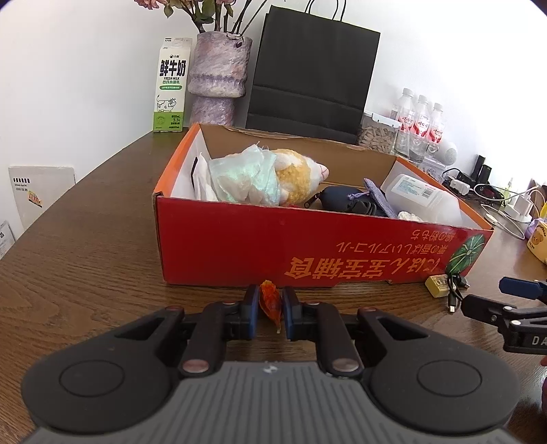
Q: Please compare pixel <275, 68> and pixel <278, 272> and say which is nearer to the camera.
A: pixel <278, 272>
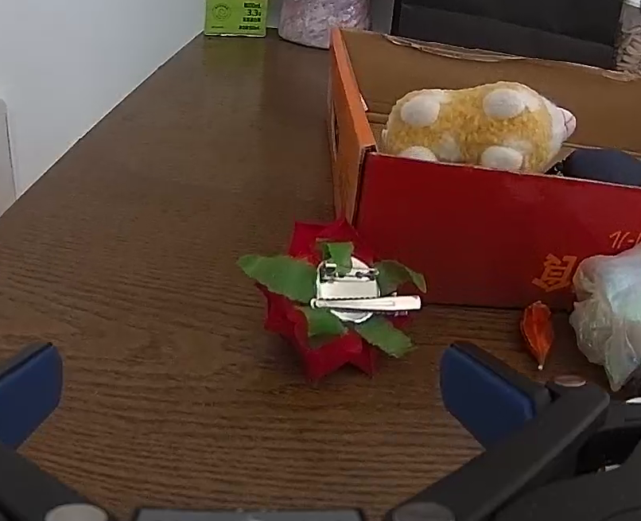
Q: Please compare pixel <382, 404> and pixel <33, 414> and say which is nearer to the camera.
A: pixel <33, 414>
